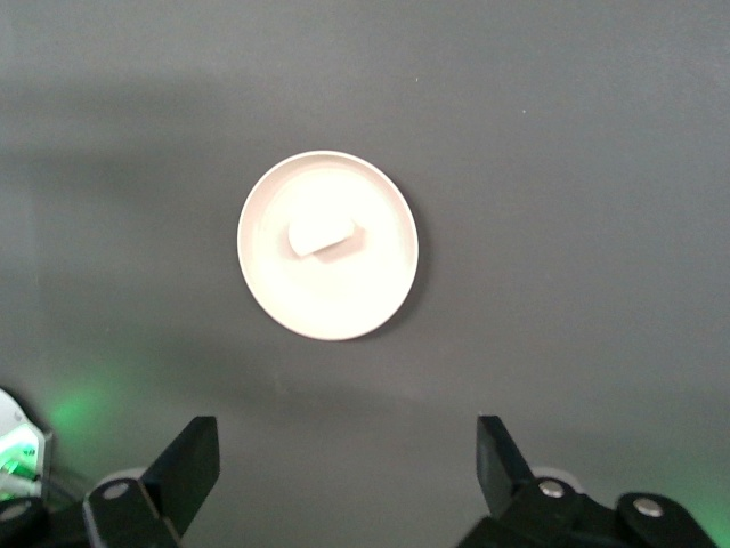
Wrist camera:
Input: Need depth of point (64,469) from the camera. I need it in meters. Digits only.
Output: 0.604
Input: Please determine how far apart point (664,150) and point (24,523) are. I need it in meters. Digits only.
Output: 0.487
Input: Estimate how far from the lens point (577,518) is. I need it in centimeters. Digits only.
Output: 9.6
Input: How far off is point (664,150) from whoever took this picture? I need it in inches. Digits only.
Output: 15.6
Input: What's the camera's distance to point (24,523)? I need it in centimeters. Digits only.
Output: 9.6
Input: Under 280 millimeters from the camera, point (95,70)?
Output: no
